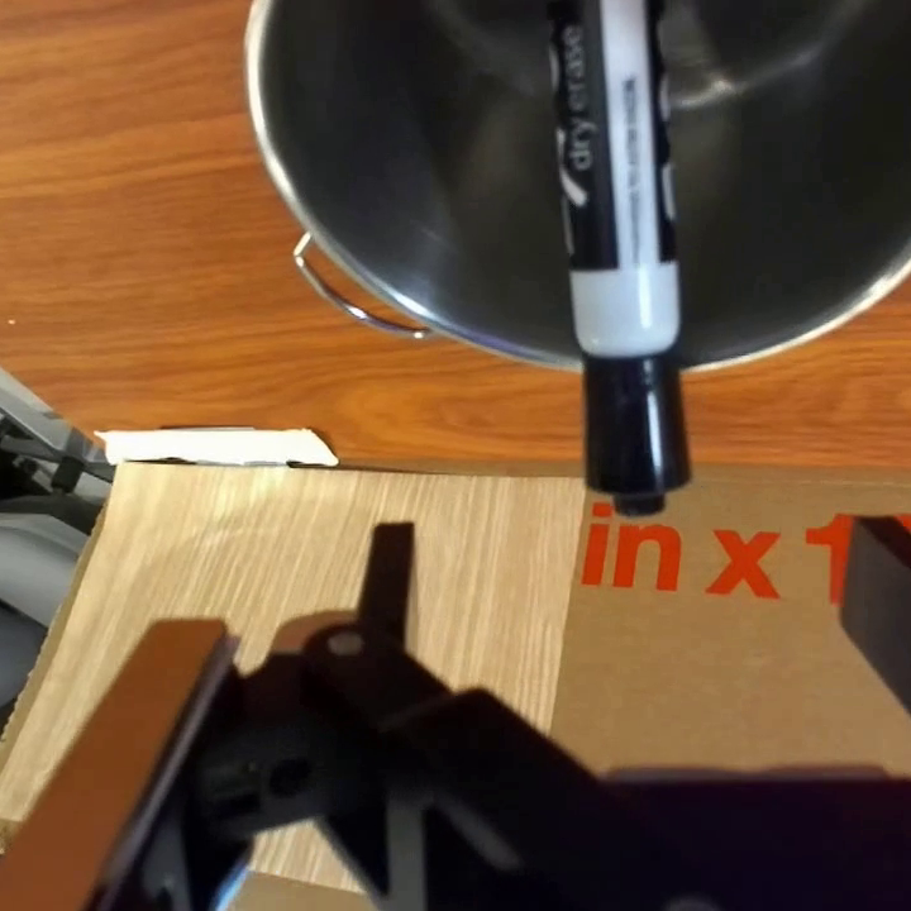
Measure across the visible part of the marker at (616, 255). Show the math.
Actual span ≈ 1.6 cm
Opposite edges: (569, 259), (674, 252)
Apparent span = √((674 - 569)² + (259 - 252)²) = 105 px
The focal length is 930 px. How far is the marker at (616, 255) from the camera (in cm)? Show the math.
Distance from the camera = focal length × actual span / apparent span = 930 × 1.6 / 105 = 14.2 cm
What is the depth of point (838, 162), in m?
0.15
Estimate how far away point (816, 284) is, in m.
0.15
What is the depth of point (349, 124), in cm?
16.1
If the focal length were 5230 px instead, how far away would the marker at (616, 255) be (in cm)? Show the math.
Distance from the camera = focal length × actual span / apparent span = 5230 × 1.6 / 105 = 79.7 cm
